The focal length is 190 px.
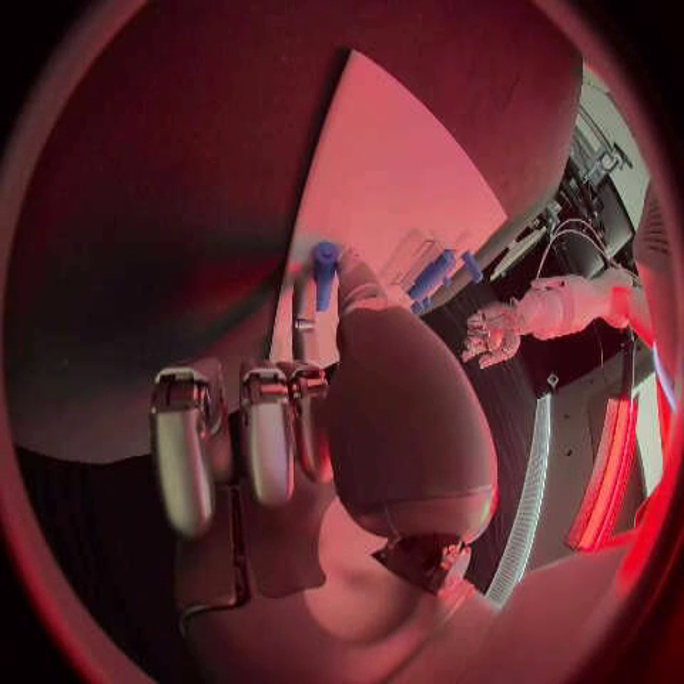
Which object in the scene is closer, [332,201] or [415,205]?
[332,201]

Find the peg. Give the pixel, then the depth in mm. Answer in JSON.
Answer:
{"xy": [327, 272], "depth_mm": 122}

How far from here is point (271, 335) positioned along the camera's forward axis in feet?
0.57

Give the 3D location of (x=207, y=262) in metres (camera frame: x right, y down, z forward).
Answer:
(-0.065, -0.031, 0.079)

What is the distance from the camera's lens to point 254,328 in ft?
0.49

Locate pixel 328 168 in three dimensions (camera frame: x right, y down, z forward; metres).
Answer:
(-0.005, -0.065, 0.077)

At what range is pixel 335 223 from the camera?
4.25 inches

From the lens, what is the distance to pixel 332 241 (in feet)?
0.39

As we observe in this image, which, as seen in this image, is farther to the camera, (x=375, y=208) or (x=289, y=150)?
(x=375, y=208)

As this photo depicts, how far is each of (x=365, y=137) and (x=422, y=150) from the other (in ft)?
0.15

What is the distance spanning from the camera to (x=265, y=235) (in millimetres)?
89

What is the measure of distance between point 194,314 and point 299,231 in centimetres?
7.5

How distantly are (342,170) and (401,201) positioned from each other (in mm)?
59

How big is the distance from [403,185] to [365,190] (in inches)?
1.27

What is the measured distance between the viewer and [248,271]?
100 mm

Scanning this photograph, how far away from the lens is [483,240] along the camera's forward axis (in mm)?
287

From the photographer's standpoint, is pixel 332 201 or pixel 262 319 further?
pixel 262 319

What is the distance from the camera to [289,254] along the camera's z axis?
108 mm
